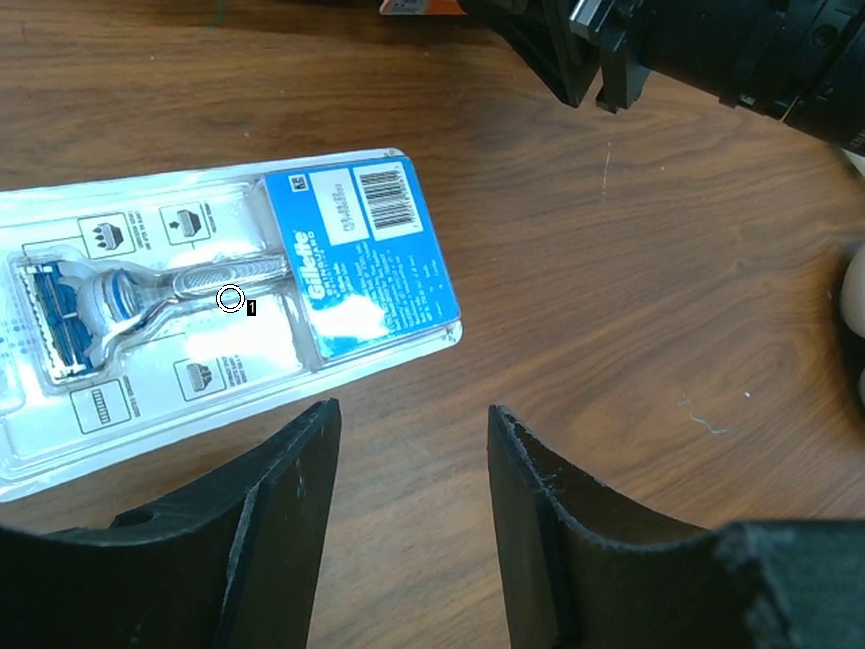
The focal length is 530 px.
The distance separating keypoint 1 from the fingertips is 10.9 cm.
